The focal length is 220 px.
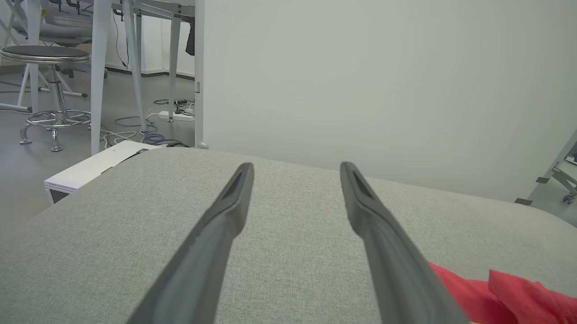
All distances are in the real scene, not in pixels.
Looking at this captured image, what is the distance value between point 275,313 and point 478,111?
2.502 ft

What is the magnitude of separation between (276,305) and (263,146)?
59.0cm

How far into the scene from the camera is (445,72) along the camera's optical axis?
0.603 meters

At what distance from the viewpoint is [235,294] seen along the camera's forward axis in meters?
0.228

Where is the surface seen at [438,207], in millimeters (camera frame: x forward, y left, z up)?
(443, -307, -110)

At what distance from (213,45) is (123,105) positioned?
1.588 metres

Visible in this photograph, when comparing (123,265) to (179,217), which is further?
(179,217)

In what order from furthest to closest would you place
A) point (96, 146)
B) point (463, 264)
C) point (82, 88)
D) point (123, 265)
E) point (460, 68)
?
point (82, 88) > point (96, 146) > point (460, 68) > point (463, 264) > point (123, 265)

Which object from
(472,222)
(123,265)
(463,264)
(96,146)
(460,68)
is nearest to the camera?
(123,265)

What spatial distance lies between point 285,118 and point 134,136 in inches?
43.59

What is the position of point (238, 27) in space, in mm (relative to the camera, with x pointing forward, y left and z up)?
(632, 146, 367)

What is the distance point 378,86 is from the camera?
25.33 inches

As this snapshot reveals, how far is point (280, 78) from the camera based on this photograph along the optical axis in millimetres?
675

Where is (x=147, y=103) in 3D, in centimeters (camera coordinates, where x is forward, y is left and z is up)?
(191.2, 124.5, 44.6)

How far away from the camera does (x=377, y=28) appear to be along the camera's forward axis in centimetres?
58.3

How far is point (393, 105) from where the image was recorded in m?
0.659

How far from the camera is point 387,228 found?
71mm

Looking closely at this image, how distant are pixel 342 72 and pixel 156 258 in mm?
617

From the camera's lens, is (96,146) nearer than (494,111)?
No

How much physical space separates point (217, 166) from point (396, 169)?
23.21 inches

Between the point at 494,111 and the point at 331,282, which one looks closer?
the point at 331,282

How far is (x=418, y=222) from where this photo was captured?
1.245 ft

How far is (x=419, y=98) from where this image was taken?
641 mm
